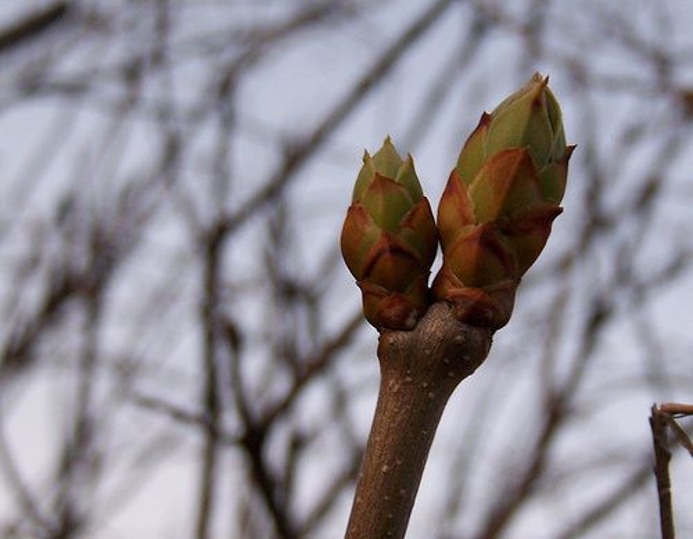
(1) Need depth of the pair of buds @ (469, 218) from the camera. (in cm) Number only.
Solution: 8.2
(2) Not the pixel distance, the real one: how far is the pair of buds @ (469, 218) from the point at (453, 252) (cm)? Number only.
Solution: 0.2
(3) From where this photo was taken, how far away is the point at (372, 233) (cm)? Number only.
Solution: 8.5
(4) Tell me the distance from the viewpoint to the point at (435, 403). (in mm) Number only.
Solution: 81
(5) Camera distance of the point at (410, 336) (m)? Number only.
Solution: 0.084
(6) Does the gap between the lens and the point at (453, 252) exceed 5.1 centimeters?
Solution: Yes
